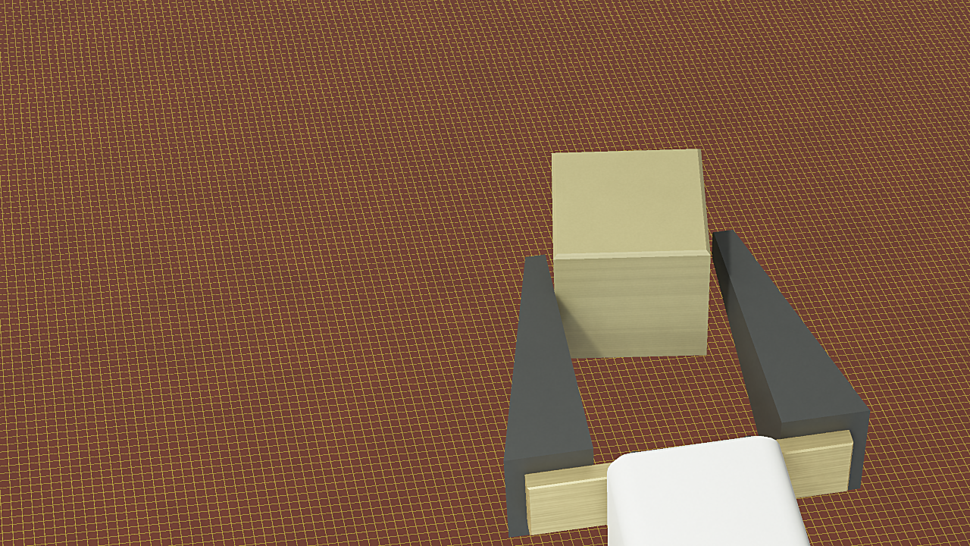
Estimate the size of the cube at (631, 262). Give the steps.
Real size ≈ 6.8 cm
Endpoints: (629, 151), (634, 356)
Size in pixels = √((634 − 629)² + (356 − 151)²) = 205 px
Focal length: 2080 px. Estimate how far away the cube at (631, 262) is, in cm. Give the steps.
Depth = focal length × real size / size in pixels = 2080 × 6.8 / 205 = 69.0 cm
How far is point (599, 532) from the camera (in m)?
1.869
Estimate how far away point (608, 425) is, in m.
1.973
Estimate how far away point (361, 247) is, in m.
2.144
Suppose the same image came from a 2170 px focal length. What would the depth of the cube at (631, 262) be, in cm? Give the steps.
Depth = focal length × real size / size in pixels = 2170 × 6.8 / 205 = 72.0 cm
